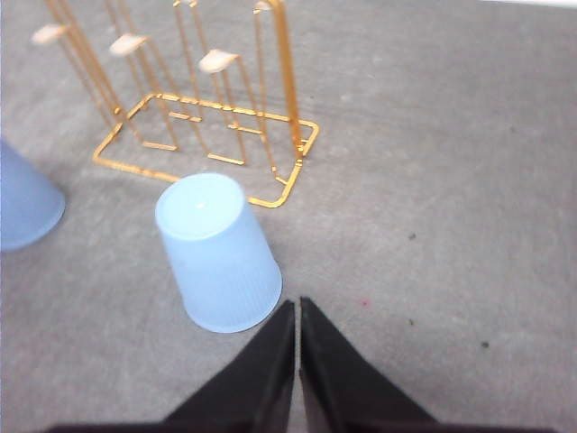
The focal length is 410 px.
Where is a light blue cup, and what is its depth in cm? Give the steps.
Pixel: (225, 268)
Opposite edges: (172, 267), (264, 237)
Apparent size = √((264 - 172)² + (267 - 237)²) = 97 px
True size ≈ 6.6 cm
Depth = focal length × true size / apparent size = 410 × 6.6 / 97 = 27.9 cm
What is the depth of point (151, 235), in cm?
38.3
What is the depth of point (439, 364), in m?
0.292
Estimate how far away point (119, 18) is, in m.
0.664
